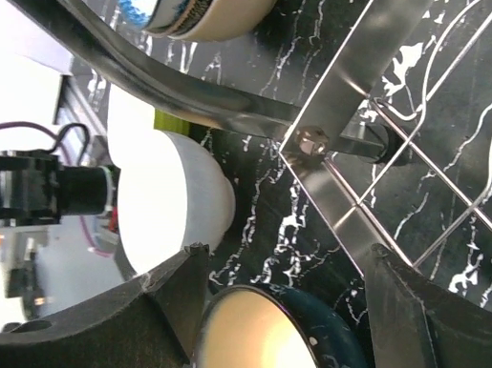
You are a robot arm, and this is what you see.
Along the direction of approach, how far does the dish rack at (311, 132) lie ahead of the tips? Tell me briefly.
Something like 61 millimeters.
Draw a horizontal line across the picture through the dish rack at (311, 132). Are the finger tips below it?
Yes.
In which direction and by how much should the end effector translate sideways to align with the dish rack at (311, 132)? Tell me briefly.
About 12 millimeters right, I think.
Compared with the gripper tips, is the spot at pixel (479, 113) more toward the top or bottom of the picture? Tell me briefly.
The spot at pixel (479, 113) is closer to the top edge than the gripper tips.
